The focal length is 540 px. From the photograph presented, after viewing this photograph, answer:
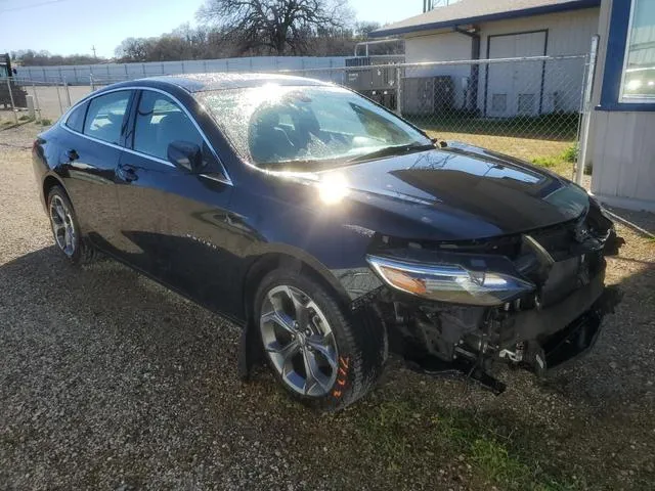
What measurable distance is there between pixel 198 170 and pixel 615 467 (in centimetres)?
255

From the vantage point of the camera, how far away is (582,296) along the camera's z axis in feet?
8.35

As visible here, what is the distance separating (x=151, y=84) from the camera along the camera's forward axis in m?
3.73

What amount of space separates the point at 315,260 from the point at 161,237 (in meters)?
1.46

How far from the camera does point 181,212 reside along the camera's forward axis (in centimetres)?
327

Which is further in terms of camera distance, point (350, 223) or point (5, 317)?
point (5, 317)

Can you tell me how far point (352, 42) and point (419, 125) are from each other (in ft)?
128

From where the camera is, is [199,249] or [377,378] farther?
[199,249]

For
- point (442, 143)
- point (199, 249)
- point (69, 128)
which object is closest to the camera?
point (199, 249)

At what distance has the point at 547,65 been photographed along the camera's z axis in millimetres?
14875

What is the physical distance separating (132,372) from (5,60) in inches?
1079

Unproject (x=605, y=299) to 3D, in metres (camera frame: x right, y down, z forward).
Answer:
(1.44, 0.28, 2.82)

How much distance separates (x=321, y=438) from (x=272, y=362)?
518 mm

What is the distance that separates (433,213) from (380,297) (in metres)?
0.45

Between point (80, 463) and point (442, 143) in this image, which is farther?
point (442, 143)

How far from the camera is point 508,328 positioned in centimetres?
226

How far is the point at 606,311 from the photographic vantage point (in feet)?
9.23

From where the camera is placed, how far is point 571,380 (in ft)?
9.92

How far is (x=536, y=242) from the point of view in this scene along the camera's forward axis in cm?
237

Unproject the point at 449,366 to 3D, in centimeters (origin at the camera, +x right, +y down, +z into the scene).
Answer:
(53, 53, 236)

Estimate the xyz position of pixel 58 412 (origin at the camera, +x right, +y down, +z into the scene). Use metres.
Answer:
(-1.45, 0.90, 2.92)

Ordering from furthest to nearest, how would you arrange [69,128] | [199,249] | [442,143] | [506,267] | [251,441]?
1. [69,128]
2. [442,143]
3. [199,249]
4. [251,441]
5. [506,267]

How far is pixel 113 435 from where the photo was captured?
273cm
